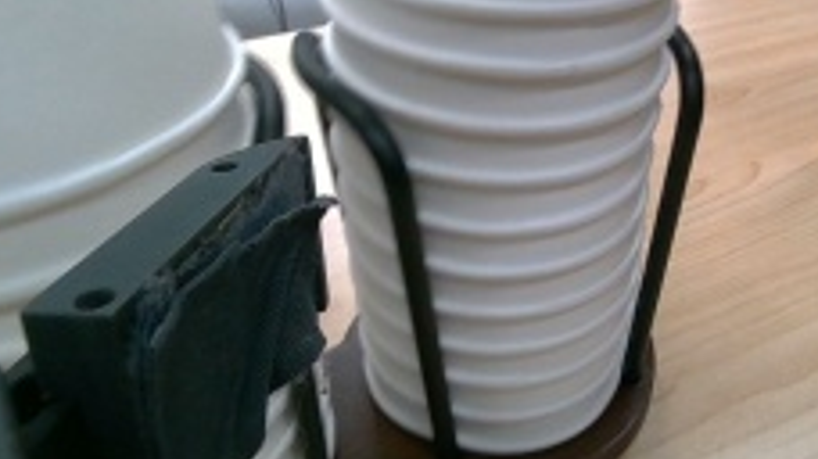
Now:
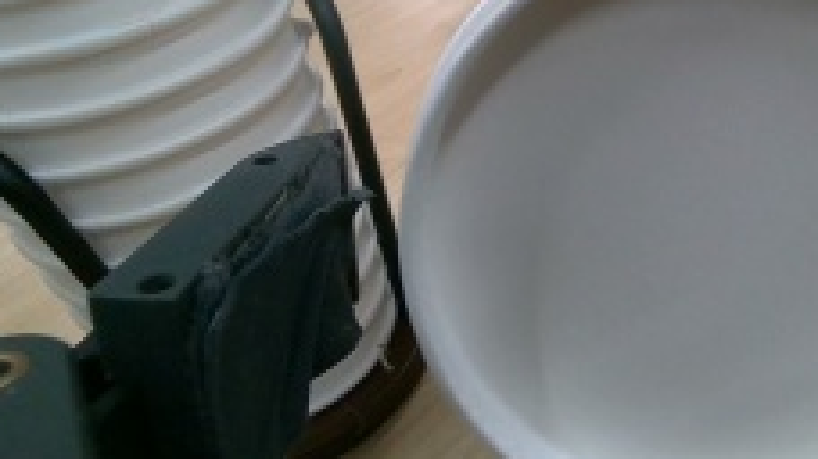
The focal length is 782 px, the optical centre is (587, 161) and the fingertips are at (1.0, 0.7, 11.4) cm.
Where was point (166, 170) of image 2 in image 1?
[515, 197]
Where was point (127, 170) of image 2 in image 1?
[485, 186]
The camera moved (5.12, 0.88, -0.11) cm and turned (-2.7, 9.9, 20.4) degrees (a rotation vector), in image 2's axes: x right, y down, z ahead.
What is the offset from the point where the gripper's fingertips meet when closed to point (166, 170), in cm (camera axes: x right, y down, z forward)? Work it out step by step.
In image 1: (515, 197)
Lens distortion: small
Corrected for the turn = (515, 197) rotated by (2.7, -9.9, -20.4) degrees = (390, 209)
Shift in x = 390 − 166 = 224 px
Pixels from centre = 390 − 587 = -197 px
Depth = (focal length × move right − pixels from centre × move ahead) ÷ shift = (782 × 5.12 − (-197) × (-0.11)) ÷ 224 = (4003.84 − 21.67) ÷ 224 = 3982.17 ÷ 224 = 17.8 cm
Right of the camera = (x − centre x) × depth ÷ focal length = (166 − 587) × 17.8 ÷ 782 = -9.6 cm
Down from the camera = (y − centre y) × depth ÷ focal length = (170 − 161) × 17.8 ÷ 782 = 0.2 cm
Offset = (right, down, depth) − fingertips = (-9.6, 0.2, 17.8) − (1.0, 0.7, 11.4) = (-10.6, -0.5, 6.4) cm
Between the fingers? no
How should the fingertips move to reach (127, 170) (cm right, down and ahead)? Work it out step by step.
In image 1: (485, 186)
Lens distortion: small
Corrected for the turn = (485, 186) rotated by (2.7, -9.9, -20.4) degrees = (355, 210)
Shift in x = 355 − 127 = 228 px
Pixels from centre = 355 − 587 = -232 px
Depth = (focal length × move right − pixels from centre × move ahead) ÷ shift = (782 × 5.12 − (-232) × (-0.11)) ÷ 228 = (4003.84 − 25.52) ÷ 228 = 3978.32 ÷ 228 = 17.4 cm
Right of the camera = (x − centre x) × depth ÷ focal length = (127 − 587) × 17.4 ÷ 782 = -10.2 cm
Down from the camera = (y − centre y) × depth ÷ focal length = (170 − 161) × 17.4 ÷ 782 = 0.2 cm
Offset = (right, down, depth) − fingertips = (-10.2, 0.2, 17.4) − (1.0, 0.7, 11.4) = (-11.2, -0.5, 6.0) cm
Between the fingers? no
